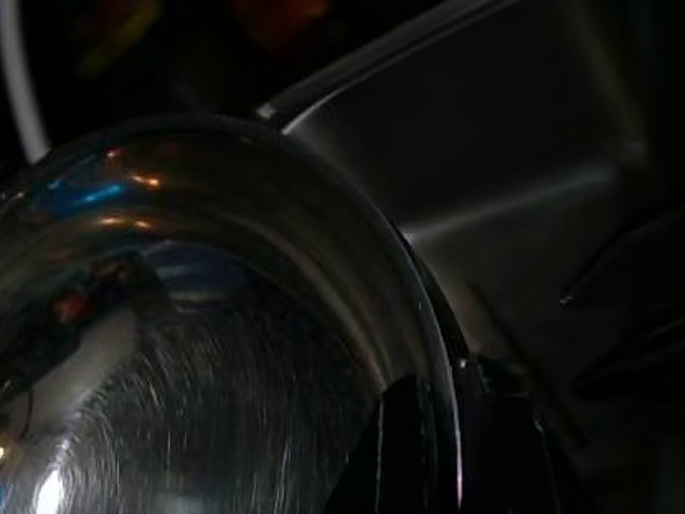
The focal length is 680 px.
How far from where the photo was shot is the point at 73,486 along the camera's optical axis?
0.168 metres

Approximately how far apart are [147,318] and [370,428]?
10.0 cm

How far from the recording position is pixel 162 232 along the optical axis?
0.165 meters

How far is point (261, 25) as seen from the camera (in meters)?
0.687

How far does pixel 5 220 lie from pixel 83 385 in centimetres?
4.7

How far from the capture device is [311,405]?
13.7 cm

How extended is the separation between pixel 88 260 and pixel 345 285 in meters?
0.082

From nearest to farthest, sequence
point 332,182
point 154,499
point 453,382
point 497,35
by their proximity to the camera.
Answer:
point 453,382 < point 332,182 < point 154,499 < point 497,35

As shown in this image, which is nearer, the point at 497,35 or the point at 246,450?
the point at 246,450

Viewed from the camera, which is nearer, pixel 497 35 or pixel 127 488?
pixel 127 488

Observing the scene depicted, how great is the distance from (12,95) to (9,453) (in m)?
0.300

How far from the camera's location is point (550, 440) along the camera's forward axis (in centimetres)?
8.2

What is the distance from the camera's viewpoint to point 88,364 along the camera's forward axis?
0.591 ft

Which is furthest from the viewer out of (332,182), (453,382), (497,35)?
(497,35)

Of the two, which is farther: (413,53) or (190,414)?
(413,53)

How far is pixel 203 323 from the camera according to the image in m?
0.162

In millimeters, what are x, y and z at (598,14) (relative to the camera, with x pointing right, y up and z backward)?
(192, 182, -501)

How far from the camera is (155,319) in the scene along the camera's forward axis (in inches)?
6.72

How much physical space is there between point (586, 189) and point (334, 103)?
0.241 metres

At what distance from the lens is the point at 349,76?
0.619m

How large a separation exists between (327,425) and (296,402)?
0.035 ft

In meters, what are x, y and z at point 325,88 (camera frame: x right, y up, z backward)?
(-0.015, 0.156, -0.634)

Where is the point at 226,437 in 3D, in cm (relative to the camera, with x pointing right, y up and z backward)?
(-2.6, -4.0, -14.9)
